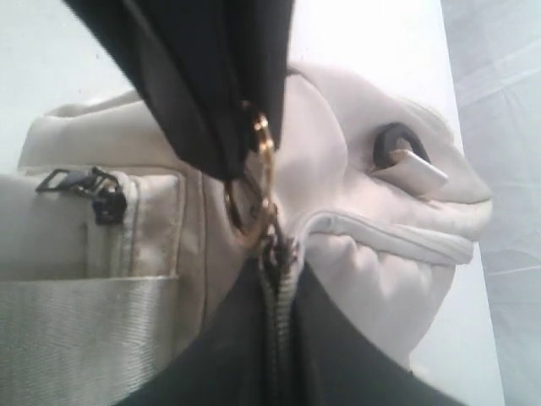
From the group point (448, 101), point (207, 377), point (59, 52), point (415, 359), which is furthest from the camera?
point (448, 101)

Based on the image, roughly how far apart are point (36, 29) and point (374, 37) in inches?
17.92

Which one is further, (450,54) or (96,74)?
(450,54)

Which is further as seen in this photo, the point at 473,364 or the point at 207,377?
the point at 473,364

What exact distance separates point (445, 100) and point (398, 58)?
136 millimetres

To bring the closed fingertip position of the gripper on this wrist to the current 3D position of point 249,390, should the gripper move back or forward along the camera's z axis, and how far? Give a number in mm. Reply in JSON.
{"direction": "back", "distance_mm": 57}

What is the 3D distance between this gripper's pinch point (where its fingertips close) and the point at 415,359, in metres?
0.457

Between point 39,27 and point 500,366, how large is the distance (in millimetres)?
788

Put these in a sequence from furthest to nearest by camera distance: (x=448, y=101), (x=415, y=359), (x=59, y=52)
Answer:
(x=448, y=101) → (x=415, y=359) → (x=59, y=52)

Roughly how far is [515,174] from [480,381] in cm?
35.0

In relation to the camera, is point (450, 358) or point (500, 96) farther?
point (500, 96)

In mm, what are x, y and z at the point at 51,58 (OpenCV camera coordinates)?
(-149, -86, 286)

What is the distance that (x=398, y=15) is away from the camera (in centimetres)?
67.1

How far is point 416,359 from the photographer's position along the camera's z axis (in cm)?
50.7

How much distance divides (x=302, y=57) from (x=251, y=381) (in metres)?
0.448

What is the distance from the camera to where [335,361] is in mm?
71

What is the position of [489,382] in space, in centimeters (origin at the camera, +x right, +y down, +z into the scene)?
(31.8, 28.5, 60.9)

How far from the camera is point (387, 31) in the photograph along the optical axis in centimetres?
63.3

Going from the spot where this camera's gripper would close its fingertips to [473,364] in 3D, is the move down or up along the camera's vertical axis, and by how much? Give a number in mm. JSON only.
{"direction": "down", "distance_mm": 217}

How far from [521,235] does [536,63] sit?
301 mm

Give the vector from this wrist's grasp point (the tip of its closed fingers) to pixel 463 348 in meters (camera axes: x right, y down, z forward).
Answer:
(0.266, 0.190, 0.461)

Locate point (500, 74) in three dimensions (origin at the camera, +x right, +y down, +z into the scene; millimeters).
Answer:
(428, -206, 780)

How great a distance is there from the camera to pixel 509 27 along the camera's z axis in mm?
782

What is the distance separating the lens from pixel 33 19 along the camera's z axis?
285mm

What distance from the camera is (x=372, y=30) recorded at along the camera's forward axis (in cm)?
60.1

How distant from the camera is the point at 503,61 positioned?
781mm

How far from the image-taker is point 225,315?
0.090m
